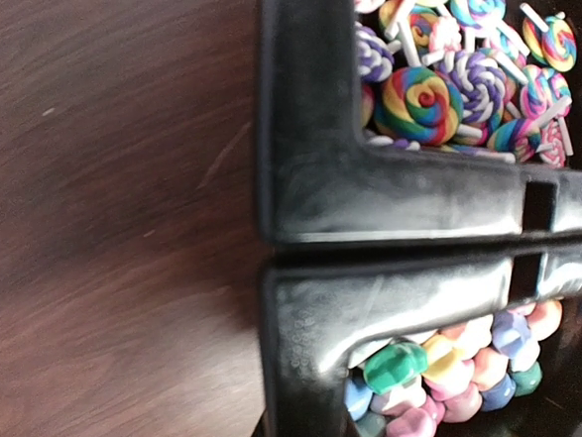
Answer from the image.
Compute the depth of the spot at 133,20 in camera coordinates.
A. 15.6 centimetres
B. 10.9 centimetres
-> A
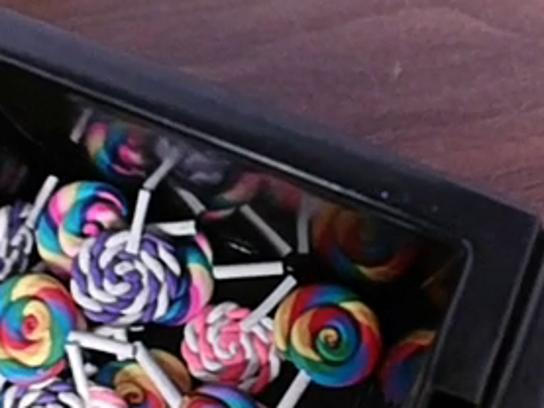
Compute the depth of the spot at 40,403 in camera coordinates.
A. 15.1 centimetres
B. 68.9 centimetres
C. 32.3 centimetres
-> A
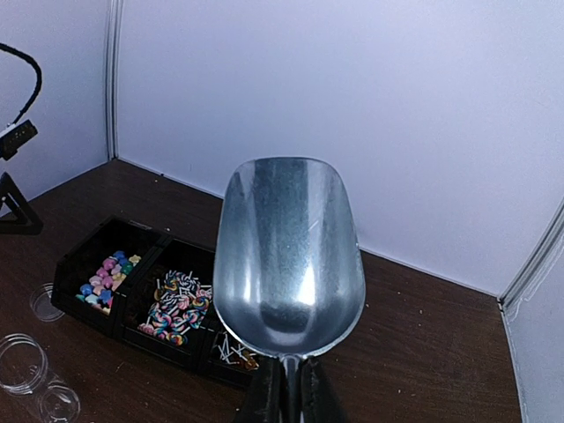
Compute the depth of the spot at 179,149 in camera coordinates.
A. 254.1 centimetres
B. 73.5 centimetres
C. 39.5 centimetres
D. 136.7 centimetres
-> B
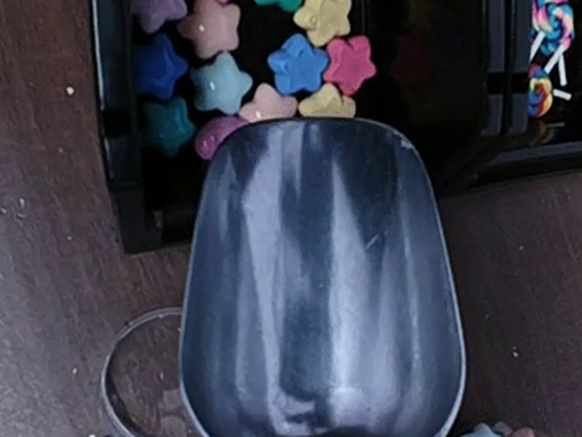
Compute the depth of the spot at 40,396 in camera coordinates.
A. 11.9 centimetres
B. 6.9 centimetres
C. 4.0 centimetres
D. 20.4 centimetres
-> D
